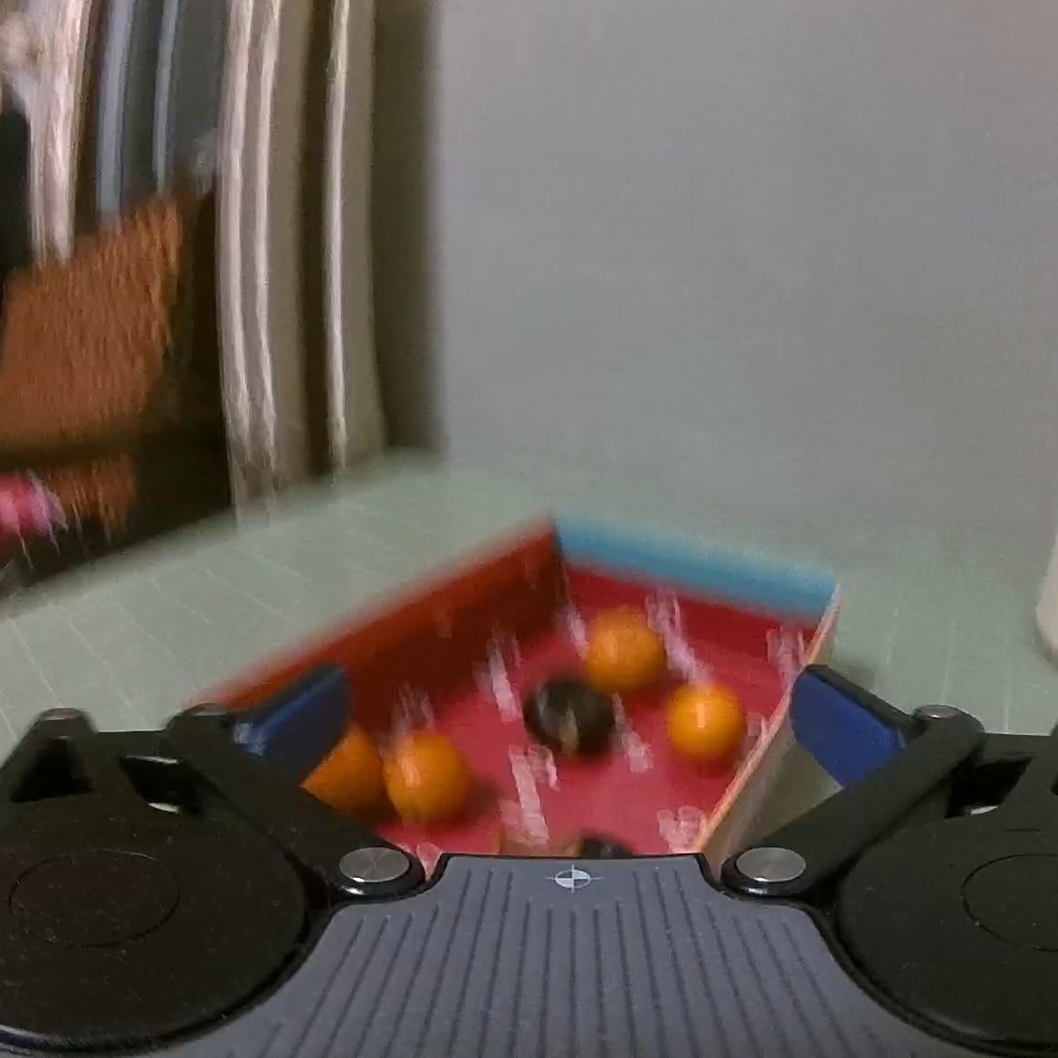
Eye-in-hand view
| the dark fruit located at <570, 719> depth (from camera) | 26.6 centimetres |
| the dark fruit located at <570, 719> width across | 4.0 centimetres |
| camera depth of the box located at <394, 624> | 28.7 centimetres |
